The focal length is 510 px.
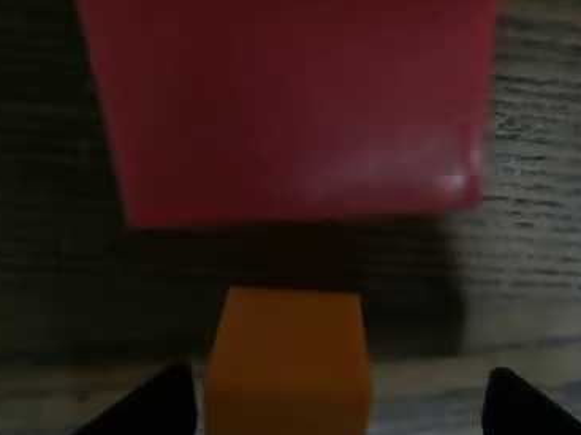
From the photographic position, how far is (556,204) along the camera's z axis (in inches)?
3.60

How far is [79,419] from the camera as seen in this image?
0.117 m

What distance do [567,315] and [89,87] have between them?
3.95 inches

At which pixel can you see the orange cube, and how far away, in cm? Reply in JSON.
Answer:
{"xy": [285, 382], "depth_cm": 8.0}

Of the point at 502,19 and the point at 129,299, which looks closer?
the point at 502,19

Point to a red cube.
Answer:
[296, 65]

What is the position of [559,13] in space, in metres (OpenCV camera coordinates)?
(0.043, -0.033, 0.078)

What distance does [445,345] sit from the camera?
0.106 meters

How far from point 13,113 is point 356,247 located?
6.4 centimetres

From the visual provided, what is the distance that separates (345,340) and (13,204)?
6.4cm

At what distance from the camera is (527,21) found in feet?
0.258

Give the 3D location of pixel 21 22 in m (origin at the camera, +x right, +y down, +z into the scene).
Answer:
(-0.042, -0.030, 0.083)

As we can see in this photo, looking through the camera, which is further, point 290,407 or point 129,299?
point 129,299

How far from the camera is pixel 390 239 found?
9.6 cm

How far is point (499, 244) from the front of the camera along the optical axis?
0.313 feet

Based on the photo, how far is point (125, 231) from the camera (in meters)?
0.097

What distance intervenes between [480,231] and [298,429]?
0.158 feet

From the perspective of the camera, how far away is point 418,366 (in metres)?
0.108
